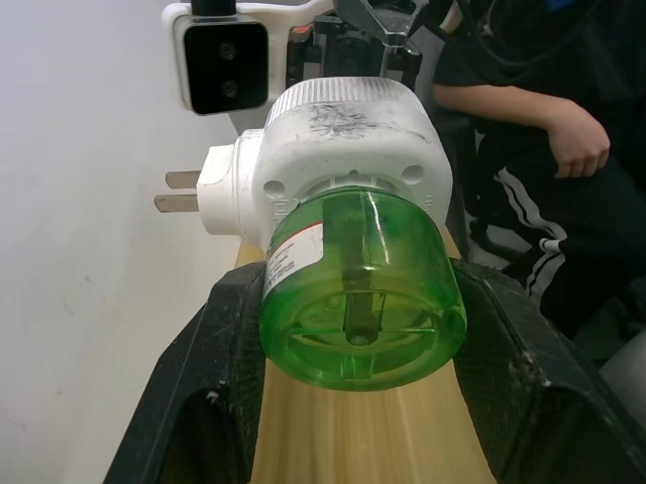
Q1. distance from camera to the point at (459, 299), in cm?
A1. 8 cm

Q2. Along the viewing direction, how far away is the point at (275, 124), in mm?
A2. 107 mm

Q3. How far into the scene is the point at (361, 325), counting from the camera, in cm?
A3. 8 cm

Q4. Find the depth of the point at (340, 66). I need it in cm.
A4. 17 cm

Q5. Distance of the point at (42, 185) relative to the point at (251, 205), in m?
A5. 0.22 m

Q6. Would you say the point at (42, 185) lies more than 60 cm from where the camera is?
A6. no

